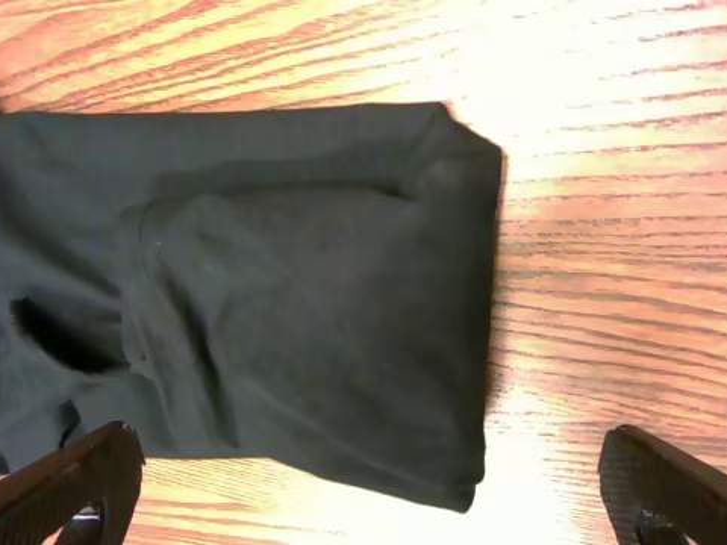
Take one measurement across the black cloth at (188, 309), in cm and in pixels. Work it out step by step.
Physical size ≈ 19.5 cm
Endpoints: (182, 457), (196, 116)
Apparent size = √((196 - 182)² + (457 - 116)²) = 341 px
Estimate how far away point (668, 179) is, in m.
0.187
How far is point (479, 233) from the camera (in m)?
0.210
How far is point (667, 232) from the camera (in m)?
0.192
